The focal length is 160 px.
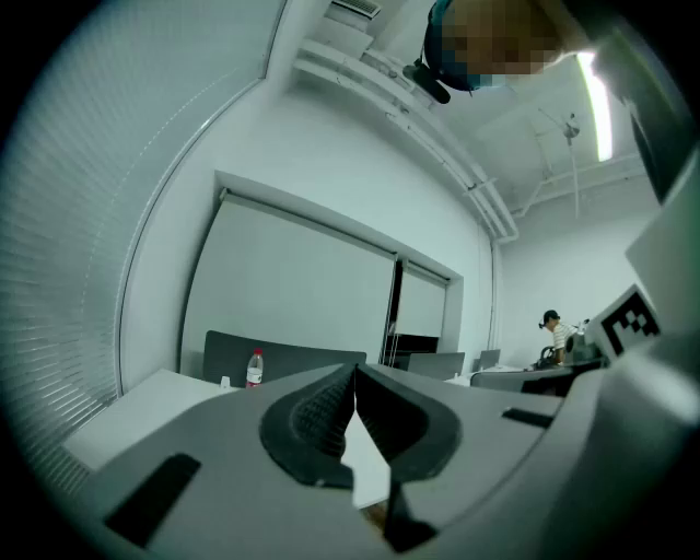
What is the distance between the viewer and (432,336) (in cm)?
149.2

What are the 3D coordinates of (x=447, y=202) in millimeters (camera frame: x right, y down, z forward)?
(1072, -854, 1567)

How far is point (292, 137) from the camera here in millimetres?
817

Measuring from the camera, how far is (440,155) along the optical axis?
125.4 centimetres

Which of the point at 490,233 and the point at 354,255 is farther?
the point at 490,233

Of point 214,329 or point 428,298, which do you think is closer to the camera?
point 214,329

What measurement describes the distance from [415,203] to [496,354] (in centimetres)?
193.1

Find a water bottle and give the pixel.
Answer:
(255, 368)

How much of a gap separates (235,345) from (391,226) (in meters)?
1.126

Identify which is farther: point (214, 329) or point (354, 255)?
point (354, 255)

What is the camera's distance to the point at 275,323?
2.744ft

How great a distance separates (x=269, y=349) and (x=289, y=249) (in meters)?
0.544

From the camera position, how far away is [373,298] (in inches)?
45.05

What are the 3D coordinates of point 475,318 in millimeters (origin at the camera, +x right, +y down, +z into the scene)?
(1436, 447, 1612)

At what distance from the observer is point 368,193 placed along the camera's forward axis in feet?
3.394

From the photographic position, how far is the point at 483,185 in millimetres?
1364

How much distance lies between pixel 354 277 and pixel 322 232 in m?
0.361

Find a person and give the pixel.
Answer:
(553, 331)

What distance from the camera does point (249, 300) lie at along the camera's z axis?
78.8 centimetres
